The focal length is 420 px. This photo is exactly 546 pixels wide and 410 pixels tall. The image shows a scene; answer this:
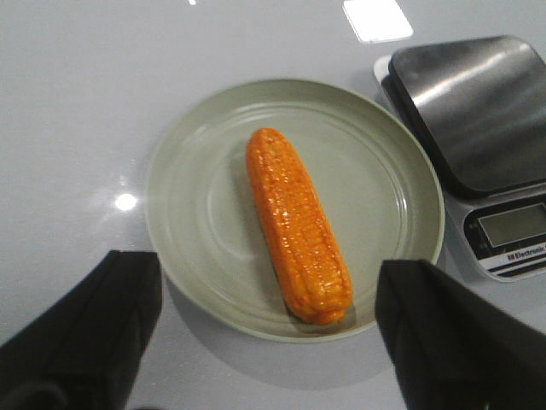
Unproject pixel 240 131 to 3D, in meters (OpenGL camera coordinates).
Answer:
(-0.026, 0.042, -0.317)

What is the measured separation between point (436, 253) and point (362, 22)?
0.830 feet

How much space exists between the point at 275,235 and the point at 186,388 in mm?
98

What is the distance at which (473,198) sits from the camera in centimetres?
28.3

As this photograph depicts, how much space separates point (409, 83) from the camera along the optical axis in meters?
0.323

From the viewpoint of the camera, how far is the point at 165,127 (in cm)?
32.4

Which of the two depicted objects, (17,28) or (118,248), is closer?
(118,248)

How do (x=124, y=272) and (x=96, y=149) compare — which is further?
(x=96, y=149)

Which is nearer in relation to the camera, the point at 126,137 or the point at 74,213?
the point at 74,213

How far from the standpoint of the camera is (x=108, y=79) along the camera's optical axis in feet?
1.125

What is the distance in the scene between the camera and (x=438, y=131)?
30.1cm

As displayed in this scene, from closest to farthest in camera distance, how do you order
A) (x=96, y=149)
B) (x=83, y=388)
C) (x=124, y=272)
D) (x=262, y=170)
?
(x=83, y=388) → (x=124, y=272) → (x=262, y=170) → (x=96, y=149)

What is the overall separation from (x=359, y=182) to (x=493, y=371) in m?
0.240

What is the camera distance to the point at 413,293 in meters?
0.094

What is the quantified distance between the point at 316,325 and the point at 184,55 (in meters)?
0.253

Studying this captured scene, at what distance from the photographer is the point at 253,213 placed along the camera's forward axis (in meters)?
0.286

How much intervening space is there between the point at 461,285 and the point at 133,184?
0.818 ft

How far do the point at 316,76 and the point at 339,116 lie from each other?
0.057 metres

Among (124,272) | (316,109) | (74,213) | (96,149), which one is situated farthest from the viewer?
(316,109)

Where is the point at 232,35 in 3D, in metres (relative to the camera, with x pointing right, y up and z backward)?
(-0.038, 0.138, -0.384)

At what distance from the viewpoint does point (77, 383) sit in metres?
0.069

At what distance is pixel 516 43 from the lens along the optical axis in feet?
1.185

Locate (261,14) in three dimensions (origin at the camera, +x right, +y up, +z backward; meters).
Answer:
(-0.012, 0.164, -0.404)
